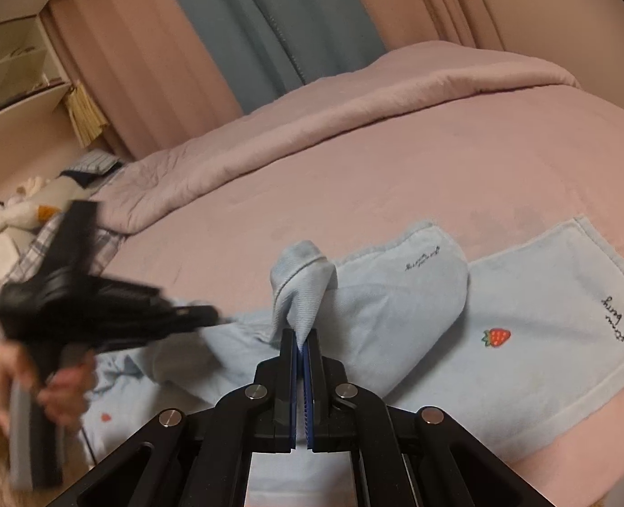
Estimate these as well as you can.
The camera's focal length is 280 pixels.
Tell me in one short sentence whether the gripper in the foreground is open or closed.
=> The gripper is closed, pinching the light blue fabric.
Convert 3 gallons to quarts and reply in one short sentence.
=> Three gallons is equal to 12 quarts.
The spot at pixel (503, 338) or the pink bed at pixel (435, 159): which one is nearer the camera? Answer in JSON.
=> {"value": "spot at pixel (503, 338)"}
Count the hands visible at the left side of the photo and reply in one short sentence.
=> There is one hand visible at the left side.
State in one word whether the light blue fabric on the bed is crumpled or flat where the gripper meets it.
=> Crumpled
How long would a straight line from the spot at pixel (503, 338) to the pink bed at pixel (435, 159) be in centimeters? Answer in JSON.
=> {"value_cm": 29.6}
